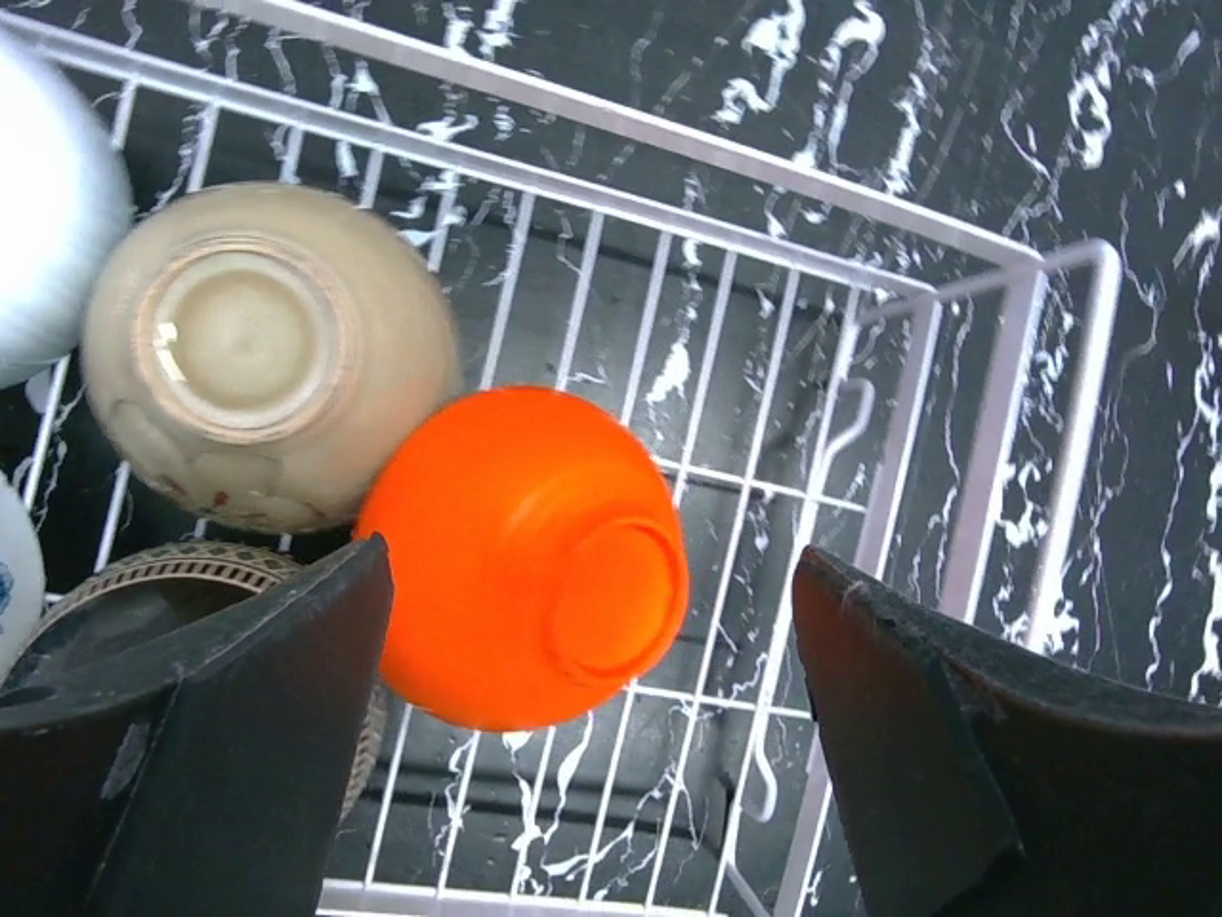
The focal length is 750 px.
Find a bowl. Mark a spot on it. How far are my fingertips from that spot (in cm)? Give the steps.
Where the fingertips would meet: at (588, 558), depth: about 14.9 cm
Bowl: at (270, 344), depth: about 19.1 cm
Forward = object depth - fingertip depth = 19.1 - 14.9 = 4.2 cm
Right of the fingertips: about -8.2 cm
Down from the fingertips: about -4.9 cm
Straight-line distance = sqrt(forward^2 + right^2 + down^2) = sqrt(4.2^2 + (-8.2)^2 + (-4.9)^2) = 10.4 cm
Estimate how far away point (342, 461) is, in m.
0.206
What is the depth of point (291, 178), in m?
0.286
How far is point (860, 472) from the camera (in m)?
0.341
